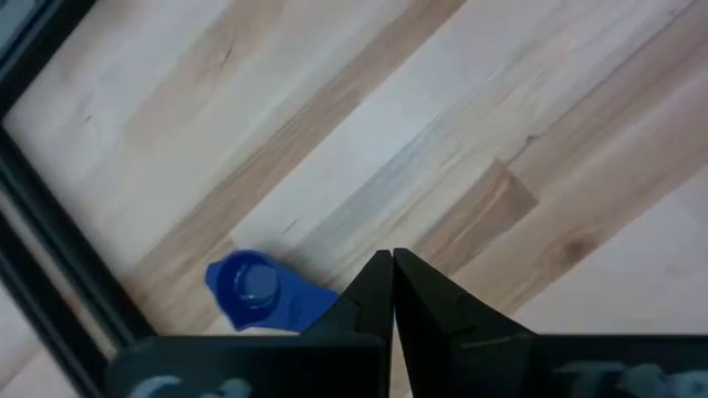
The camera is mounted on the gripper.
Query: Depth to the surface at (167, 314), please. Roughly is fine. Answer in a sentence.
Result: The depth at the surface at (167, 314) is 11 inches.
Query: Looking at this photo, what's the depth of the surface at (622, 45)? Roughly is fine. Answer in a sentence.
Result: The distance between the lens and the surface at (622, 45) is 9 inches.
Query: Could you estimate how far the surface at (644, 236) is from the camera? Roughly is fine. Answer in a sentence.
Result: The camera sees the surface at (644, 236) at a depth of 9 inches.
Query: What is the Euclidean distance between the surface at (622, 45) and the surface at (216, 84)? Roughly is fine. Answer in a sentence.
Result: The distance from the surface at (622, 45) to the surface at (216, 84) is 11 inches.
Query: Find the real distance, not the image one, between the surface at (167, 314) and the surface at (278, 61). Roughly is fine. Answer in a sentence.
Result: The 3D distance between the surface at (167, 314) and the surface at (278, 61) comes to 9 inches.
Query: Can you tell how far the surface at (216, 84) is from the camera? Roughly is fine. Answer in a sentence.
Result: In camera coordinates, the surface at (216, 84) has a depth of 11 inches.
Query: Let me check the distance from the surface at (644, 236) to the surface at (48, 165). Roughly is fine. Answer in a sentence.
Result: Going straight from the surface at (644, 236) to the surface at (48, 165) covers 18 inches.
